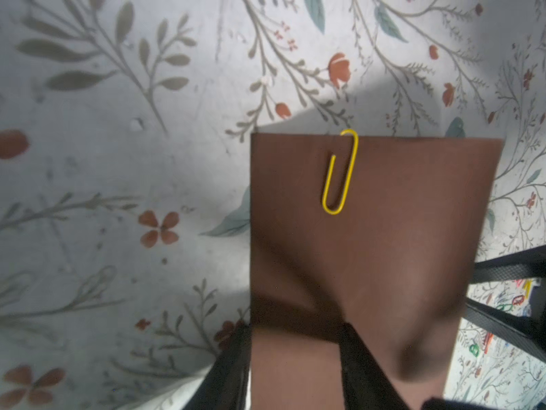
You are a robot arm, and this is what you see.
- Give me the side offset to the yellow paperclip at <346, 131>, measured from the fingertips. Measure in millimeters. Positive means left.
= -24
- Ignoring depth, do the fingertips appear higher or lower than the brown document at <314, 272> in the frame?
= lower
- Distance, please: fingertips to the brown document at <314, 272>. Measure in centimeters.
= 2.5
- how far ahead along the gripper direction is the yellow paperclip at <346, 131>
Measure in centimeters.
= 4.3
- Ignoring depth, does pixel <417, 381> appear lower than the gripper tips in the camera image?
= yes
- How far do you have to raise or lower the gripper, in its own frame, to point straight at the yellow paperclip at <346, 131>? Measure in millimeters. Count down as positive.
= -69
